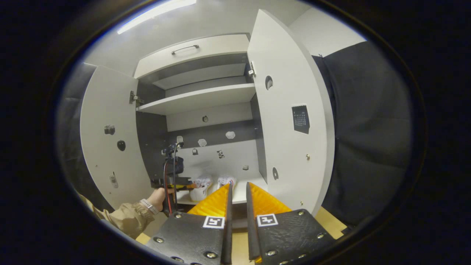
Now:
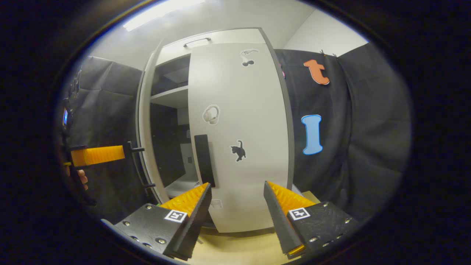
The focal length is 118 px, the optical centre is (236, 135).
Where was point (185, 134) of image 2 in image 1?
[175, 140]
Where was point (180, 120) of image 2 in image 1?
[170, 127]
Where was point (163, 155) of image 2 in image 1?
[157, 162]
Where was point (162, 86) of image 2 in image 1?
[151, 93]
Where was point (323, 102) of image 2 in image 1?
hidden
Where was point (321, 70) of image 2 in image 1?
hidden
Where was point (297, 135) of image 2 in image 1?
hidden
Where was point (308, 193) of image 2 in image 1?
hidden
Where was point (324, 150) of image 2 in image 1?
hidden
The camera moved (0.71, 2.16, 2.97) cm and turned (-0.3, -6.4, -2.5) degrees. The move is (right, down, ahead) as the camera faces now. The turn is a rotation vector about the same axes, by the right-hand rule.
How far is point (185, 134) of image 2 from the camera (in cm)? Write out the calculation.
Same point in image 1: (175, 140)
Lens distortion: too large to triangulate
Depth by eye: about 62.4 cm
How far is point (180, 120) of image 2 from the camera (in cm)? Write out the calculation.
Same point in image 1: (170, 127)
Lens distortion: too large to triangulate
Depth by eye: about 62.4 cm
